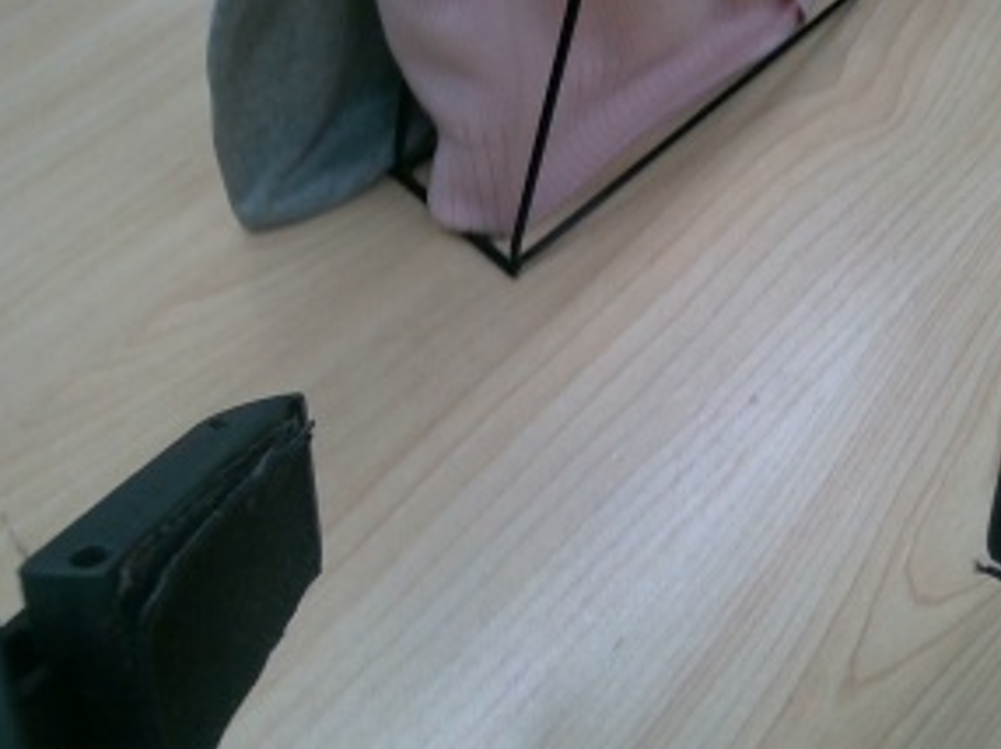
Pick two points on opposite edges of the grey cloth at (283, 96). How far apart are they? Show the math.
Actual span ≈ 6.2 cm
Opposite edges: (211, 96), (397, 96)
Span in pixels = 397 - 211 = 186 px
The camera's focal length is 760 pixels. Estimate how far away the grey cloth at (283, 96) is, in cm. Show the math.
Depth = focal length · actual span / span in pixels = 760 · 6.2 / 186 = 25.3 cm
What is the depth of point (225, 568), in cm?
7.3
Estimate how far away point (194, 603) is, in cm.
6.8
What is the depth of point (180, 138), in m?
0.299
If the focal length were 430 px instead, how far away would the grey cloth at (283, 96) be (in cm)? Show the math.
Depth = focal length · actual span / span in pixels = 430 · 6.2 / 186 = 14.3 cm
